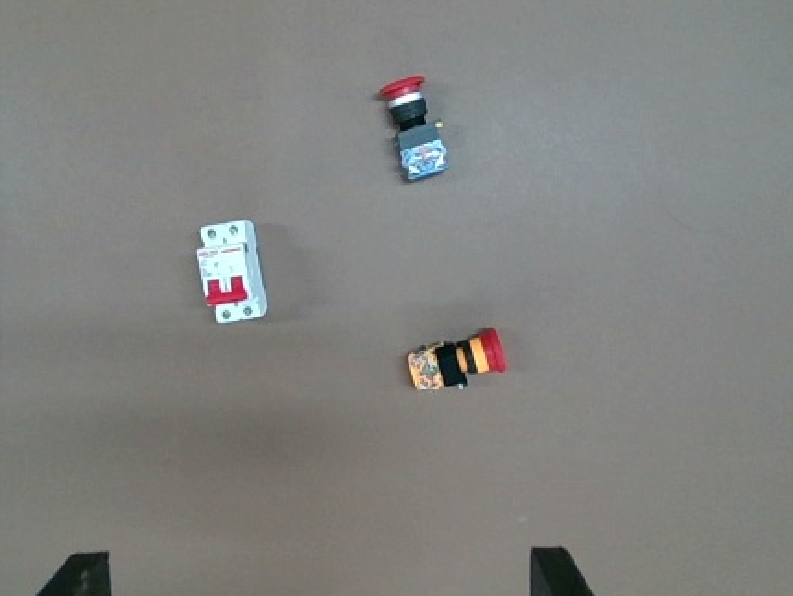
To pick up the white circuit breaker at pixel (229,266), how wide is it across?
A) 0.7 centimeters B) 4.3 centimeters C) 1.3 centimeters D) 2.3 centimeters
B

